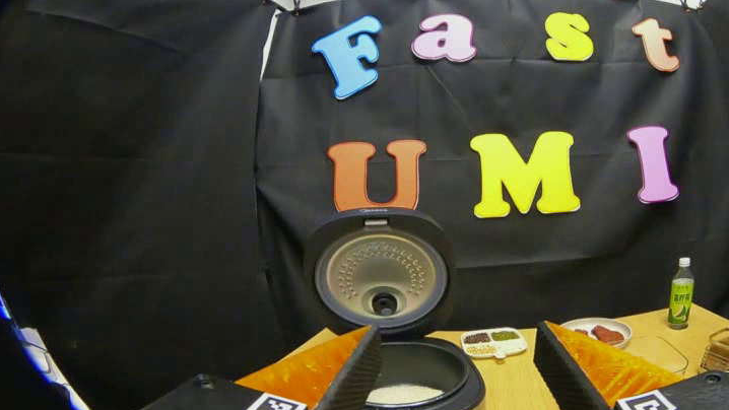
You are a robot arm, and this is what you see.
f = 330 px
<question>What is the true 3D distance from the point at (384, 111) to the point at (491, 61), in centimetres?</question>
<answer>41.2</answer>
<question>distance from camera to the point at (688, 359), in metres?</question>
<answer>0.320</answer>
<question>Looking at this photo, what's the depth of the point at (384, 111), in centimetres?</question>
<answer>103.3</answer>
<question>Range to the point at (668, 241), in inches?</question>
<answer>27.0</answer>
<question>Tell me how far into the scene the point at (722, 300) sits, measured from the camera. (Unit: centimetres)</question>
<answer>53.9</answer>
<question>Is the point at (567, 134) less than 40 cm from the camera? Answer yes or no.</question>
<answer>No</answer>
